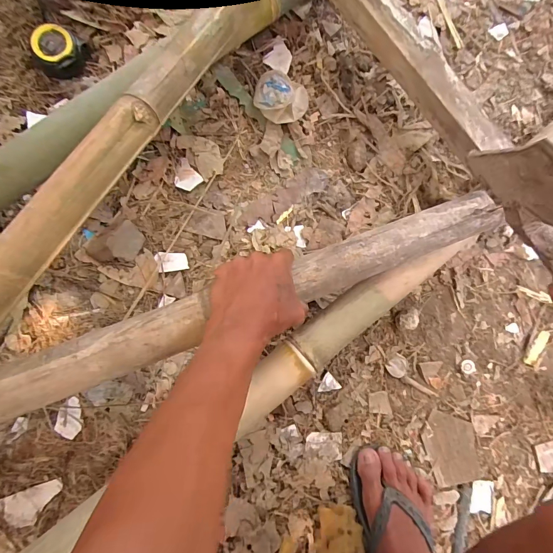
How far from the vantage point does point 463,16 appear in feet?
2.21

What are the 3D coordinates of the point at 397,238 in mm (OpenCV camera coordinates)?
(160, -50, 462)

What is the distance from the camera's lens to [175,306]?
412 millimetres

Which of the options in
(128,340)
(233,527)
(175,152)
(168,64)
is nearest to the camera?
(128,340)

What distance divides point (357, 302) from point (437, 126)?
30.0 centimetres

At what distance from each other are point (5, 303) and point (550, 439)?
79.7 centimetres

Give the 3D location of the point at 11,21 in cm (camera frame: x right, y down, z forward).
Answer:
(-41.1, -39.6, 54.4)

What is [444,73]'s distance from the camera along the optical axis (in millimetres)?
510

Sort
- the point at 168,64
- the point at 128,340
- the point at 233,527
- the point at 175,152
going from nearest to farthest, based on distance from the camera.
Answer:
the point at 128,340, the point at 168,64, the point at 233,527, the point at 175,152

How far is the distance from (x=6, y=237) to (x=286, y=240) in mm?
354

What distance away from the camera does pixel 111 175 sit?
41.8 centimetres

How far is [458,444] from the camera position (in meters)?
0.56

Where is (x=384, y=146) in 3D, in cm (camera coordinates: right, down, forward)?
(18.0, -21.7, 58.4)

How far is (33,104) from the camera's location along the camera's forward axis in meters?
0.55

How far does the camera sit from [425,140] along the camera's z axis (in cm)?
60.2

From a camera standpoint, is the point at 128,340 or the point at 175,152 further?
the point at 175,152

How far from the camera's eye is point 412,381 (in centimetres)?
57.3

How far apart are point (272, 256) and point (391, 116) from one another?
1.220 feet

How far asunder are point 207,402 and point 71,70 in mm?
567

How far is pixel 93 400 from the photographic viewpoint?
487 millimetres

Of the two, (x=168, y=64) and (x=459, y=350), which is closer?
(x=168, y=64)

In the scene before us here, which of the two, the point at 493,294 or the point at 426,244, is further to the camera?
the point at 493,294

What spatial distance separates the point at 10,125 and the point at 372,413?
0.71 m
